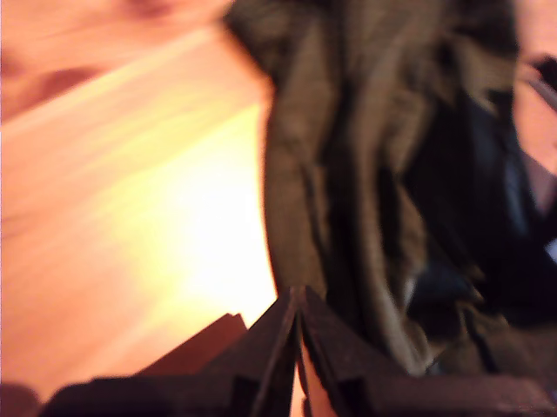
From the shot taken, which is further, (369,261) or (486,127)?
(486,127)

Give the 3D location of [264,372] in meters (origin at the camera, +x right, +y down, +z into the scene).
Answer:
(-0.005, 0.032, 0.080)

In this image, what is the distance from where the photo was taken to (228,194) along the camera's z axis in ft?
0.582

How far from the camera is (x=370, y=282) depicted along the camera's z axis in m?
0.180

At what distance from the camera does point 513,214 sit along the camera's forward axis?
0.714 ft

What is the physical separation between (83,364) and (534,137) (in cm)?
28.3

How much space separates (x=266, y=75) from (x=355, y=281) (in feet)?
0.366

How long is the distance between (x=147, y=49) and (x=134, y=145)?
0.048 metres

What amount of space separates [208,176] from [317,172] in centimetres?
5.3

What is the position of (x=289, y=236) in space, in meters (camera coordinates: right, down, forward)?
(0.001, 0.009, 0.180)

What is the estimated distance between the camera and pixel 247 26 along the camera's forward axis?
20.1 cm

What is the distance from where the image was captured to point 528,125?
0.260 m

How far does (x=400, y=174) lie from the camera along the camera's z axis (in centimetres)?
21.2

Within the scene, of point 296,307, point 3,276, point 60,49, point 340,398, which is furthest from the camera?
point 60,49

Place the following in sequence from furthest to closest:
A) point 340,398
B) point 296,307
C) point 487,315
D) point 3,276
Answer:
point 487,315
point 3,276
point 296,307
point 340,398

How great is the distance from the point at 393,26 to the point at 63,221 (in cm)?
20.1

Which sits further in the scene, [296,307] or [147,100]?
[147,100]

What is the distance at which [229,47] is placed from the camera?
0.196 meters

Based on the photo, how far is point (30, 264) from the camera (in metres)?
0.144

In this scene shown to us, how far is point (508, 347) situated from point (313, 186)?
0.124 meters

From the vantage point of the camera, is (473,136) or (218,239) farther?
(473,136)

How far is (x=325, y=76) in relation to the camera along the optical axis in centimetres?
20.6

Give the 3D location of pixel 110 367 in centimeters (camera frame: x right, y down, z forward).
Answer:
(-6.5, 5.6, 14.6)
